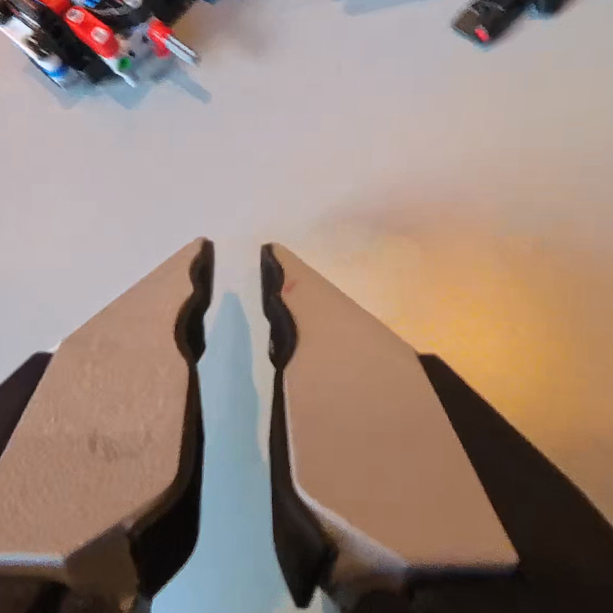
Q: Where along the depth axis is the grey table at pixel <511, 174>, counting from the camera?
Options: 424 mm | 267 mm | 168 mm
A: 168 mm
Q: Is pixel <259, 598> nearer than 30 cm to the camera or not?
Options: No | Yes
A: Yes
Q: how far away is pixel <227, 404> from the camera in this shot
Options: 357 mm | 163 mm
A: 163 mm
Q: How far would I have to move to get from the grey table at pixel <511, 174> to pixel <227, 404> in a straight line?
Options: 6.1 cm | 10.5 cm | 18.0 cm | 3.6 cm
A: 10.5 cm
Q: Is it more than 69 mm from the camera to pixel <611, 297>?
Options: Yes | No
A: Yes
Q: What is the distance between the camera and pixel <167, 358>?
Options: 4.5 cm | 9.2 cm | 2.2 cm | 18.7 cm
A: 9.2 cm
